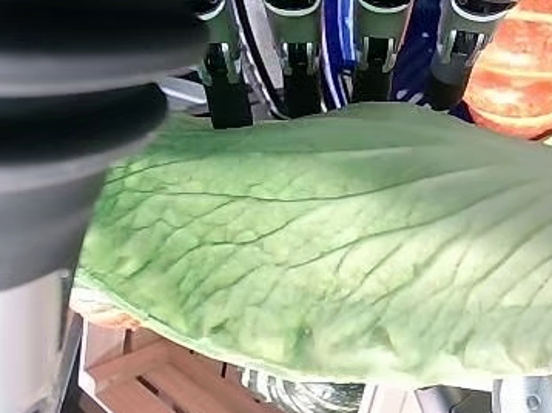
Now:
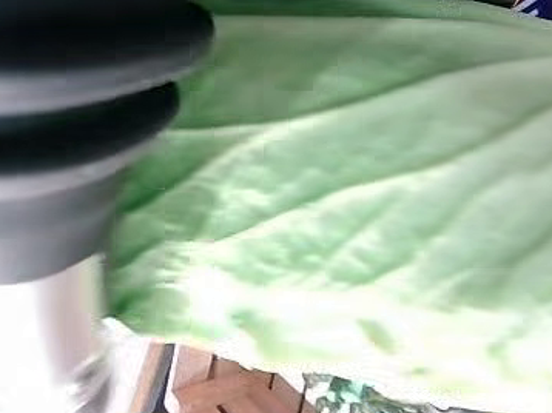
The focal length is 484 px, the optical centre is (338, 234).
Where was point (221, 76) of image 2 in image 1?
hidden
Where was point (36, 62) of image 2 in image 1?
on the gripper
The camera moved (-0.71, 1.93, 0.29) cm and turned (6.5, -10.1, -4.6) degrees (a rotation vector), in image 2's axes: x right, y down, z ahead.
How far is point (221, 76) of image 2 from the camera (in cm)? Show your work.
Match in image 1: hidden, so can't triangulate
Depth by eye ≈ 7.9 cm
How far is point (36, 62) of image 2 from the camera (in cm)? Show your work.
Match in image 1: it moves with the camera, so can't triangulate
Depth by eye ≈ 4.8 cm
